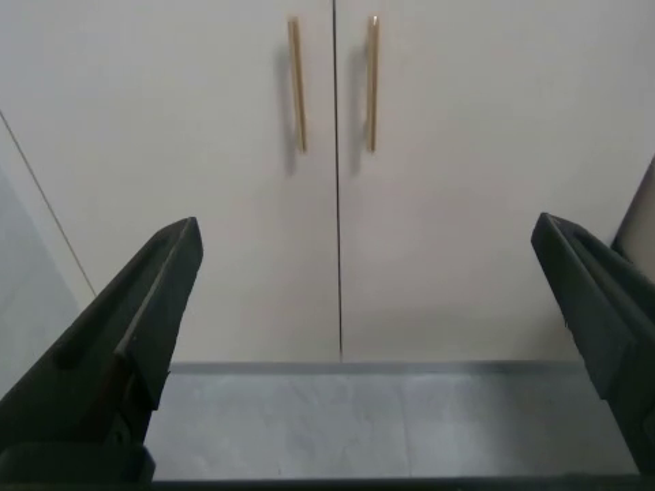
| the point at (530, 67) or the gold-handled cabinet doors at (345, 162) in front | The point at (530, 67) |
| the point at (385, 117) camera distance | 0.533 meters |
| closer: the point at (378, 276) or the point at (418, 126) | The point at (418, 126) |
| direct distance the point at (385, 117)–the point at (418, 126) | 0.042 meters |
